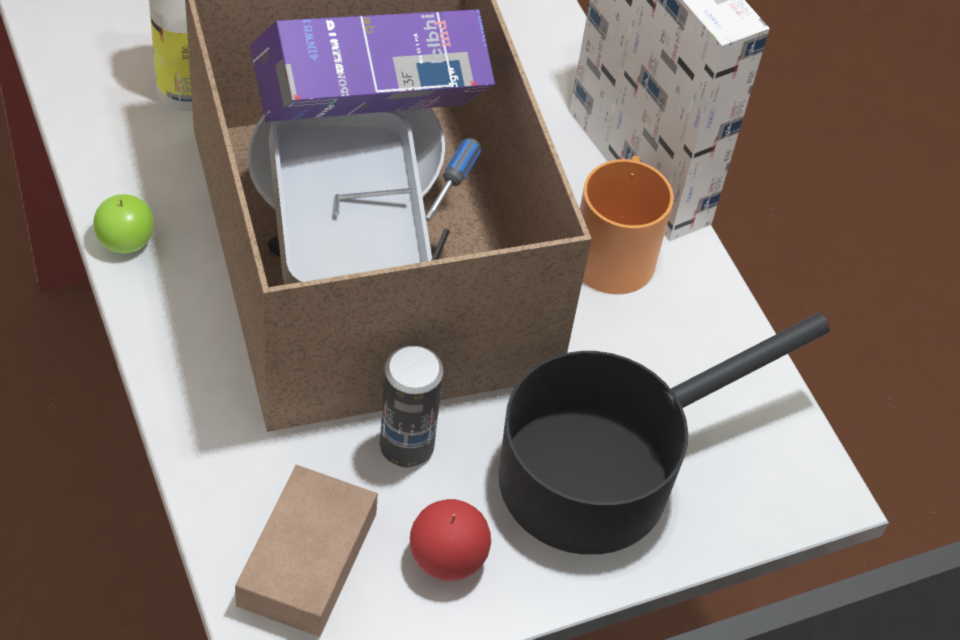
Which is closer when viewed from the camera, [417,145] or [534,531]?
[534,531]

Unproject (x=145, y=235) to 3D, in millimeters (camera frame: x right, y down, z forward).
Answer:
(-340, -86, 1777)

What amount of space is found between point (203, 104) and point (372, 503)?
44.9 cm

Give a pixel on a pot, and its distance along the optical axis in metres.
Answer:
(609, 441), 1.709 metres

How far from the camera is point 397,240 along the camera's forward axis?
5.476 ft

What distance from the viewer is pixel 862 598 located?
1348 mm

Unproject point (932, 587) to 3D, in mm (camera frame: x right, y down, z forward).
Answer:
(359, 212, 1387)

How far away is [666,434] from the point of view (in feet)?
5.488

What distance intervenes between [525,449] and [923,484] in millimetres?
970

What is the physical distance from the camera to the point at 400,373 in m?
1.578

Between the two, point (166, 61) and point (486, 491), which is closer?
point (486, 491)

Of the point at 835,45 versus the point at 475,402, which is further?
the point at 835,45

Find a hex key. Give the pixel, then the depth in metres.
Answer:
(366, 194), 1.674 metres

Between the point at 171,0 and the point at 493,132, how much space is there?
1.182 feet

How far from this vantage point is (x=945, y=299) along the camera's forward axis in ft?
8.764

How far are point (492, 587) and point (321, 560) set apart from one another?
6.39 inches

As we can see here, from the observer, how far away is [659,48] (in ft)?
5.730

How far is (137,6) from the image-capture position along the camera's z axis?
2019mm

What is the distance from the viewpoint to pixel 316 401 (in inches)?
65.69
